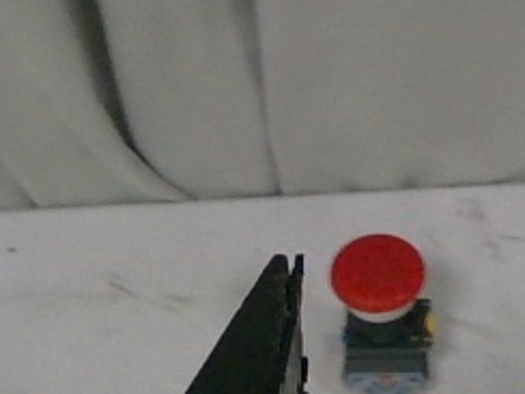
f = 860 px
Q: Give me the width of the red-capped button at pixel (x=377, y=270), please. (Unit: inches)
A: Approximately 1.4in.
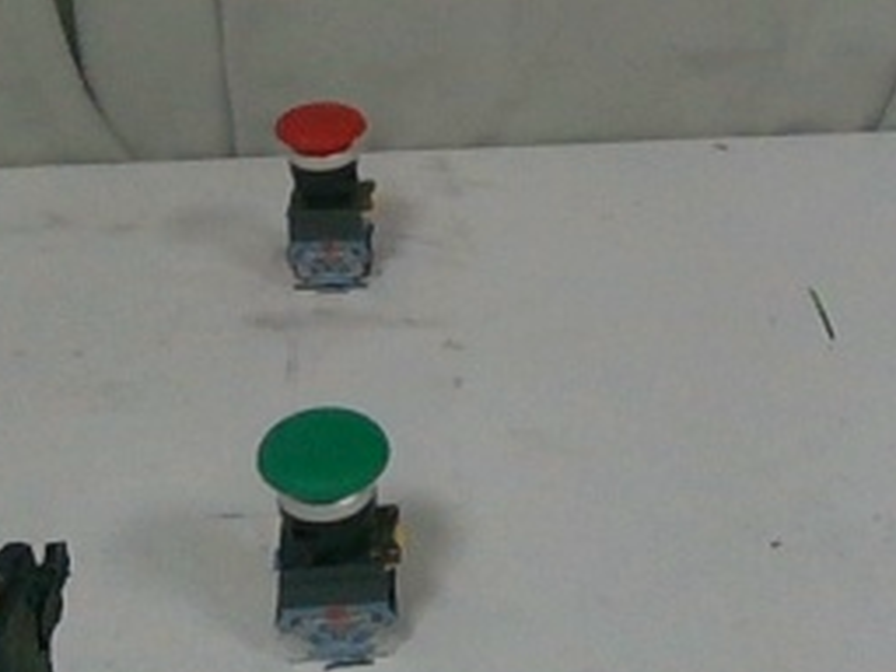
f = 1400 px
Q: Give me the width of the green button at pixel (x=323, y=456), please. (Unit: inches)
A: Approximately 1.4in.
